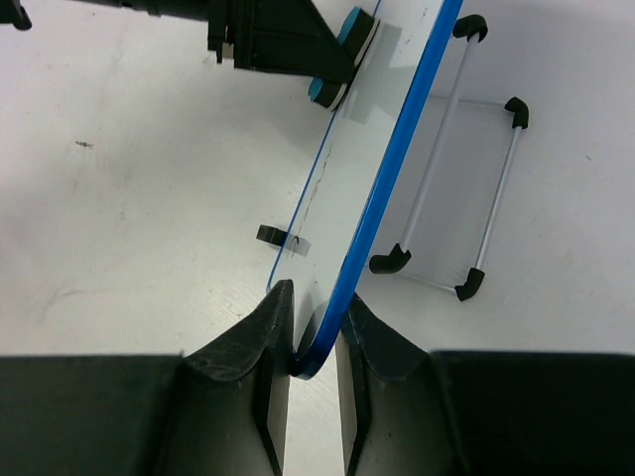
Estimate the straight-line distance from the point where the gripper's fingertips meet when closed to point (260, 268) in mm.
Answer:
200

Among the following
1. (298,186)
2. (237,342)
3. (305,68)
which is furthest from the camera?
(298,186)

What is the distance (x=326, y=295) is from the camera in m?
0.12

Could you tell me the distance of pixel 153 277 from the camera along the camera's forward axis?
377 mm

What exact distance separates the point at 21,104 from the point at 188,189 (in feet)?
0.95

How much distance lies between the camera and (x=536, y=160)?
29.0 centimetres

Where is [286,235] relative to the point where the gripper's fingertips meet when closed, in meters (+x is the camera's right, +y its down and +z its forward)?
(-0.022, -0.020, 0.180)

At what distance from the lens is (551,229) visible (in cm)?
27.9

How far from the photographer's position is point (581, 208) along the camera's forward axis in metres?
0.28

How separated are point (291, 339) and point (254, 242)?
0.23 m

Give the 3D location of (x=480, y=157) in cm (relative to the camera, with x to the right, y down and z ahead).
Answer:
(12.9, -6.2, 30.3)

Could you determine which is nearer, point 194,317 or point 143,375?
point 143,375

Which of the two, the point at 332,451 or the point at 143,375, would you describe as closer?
the point at 143,375

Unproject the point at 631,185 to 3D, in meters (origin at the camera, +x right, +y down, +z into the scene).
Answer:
(0.220, -0.035, 0.269)

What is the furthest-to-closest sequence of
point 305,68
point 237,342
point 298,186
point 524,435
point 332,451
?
point 298,186 > point 332,451 > point 305,68 > point 237,342 > point 524,435

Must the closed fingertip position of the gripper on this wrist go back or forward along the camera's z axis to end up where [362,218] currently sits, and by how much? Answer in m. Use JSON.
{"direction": "back", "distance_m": 0.036}

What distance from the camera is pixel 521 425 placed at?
0.03 meters

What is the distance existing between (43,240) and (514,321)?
47.4cm

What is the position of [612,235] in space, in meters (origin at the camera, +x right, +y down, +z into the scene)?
(0.206, -0.001, 0.267)

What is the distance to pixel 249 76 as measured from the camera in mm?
384

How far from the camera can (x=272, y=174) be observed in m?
0.36

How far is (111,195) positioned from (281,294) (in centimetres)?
35.5

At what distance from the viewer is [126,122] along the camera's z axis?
1.390 feet

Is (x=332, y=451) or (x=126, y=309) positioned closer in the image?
(x=332, y=451)

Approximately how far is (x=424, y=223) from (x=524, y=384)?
284 mm

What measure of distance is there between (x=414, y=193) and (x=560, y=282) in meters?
0.12

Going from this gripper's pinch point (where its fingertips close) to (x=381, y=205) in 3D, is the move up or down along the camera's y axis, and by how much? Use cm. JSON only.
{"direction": "up", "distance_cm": 2.8}
